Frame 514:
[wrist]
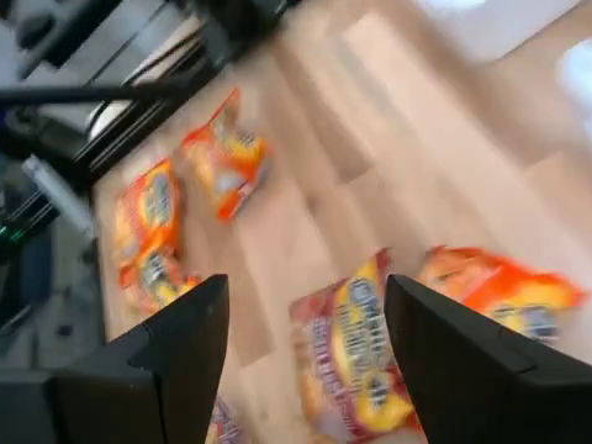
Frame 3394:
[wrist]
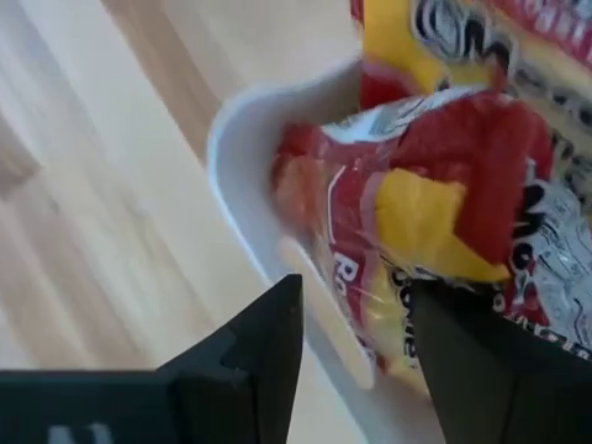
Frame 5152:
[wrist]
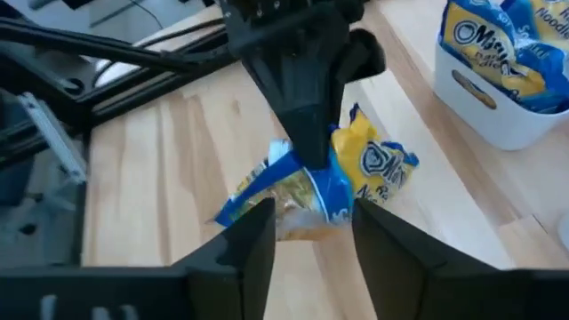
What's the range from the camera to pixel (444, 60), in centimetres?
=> 29.5
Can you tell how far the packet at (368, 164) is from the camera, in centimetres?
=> 15.4
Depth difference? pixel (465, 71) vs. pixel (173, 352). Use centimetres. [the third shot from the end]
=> 32.4
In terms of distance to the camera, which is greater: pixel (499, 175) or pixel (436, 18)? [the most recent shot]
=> pixel (436, 18)
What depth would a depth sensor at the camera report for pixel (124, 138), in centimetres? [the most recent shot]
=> 49.1
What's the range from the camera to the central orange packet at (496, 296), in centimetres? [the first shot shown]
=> 27.1
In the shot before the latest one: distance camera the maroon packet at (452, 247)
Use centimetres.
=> 7.6
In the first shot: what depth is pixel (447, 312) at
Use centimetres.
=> 8.2
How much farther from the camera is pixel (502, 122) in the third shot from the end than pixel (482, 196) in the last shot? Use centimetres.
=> 6.1
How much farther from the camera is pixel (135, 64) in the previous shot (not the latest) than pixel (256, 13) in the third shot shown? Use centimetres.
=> 6.8
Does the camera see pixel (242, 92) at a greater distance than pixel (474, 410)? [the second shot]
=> Yes.
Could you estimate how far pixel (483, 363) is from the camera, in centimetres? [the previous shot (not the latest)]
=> 6.4
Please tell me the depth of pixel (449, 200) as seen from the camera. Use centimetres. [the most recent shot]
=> 30.0
